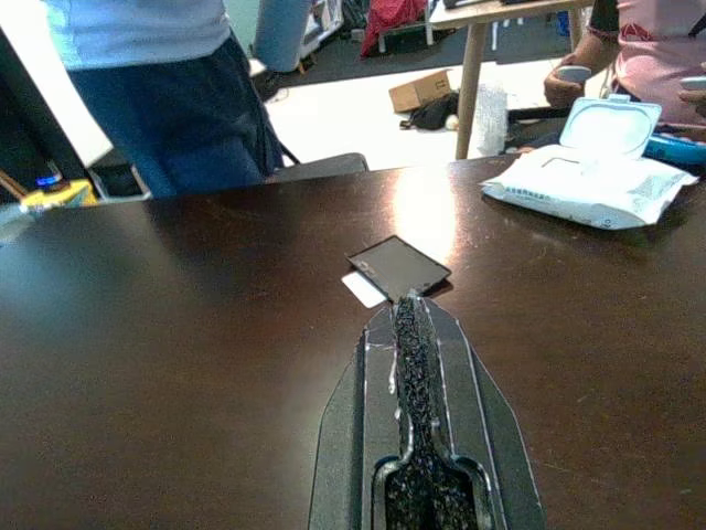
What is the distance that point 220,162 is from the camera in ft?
2.193

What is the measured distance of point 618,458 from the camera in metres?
0.236

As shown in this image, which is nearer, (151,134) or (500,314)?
(500,314)

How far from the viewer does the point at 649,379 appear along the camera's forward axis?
271mm

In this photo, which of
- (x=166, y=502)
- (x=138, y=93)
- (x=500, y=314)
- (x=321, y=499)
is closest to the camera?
(x=321, y=499)

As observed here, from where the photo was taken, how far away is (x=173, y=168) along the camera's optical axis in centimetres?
65.2

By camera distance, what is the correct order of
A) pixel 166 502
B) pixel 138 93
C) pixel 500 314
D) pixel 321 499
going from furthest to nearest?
pixel 138 93 → pixel 500 314 → pixel 166 502 → pixel 321 499

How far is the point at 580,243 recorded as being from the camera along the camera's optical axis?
0.379m

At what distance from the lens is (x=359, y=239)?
1.443ft

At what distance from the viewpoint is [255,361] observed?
1.078ft

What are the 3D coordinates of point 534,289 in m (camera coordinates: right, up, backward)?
(0.139, -0.022, -0.347)

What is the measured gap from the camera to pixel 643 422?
0.820ft

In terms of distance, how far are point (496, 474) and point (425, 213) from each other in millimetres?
406

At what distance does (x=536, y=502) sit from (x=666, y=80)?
0.925 meters

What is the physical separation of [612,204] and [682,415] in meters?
0.182

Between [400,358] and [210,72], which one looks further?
[210,72]

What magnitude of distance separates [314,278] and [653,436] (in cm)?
26.8

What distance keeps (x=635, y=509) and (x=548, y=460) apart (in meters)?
0.042

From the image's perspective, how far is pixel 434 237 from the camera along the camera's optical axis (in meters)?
0.422

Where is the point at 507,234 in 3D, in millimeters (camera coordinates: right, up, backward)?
(139, 24, -408)

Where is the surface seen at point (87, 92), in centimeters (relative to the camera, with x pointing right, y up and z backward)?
(-35.8, 22.4, -58.8)

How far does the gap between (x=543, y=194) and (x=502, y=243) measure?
6.3cm

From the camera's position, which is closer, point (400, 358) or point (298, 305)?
point (400, 358)
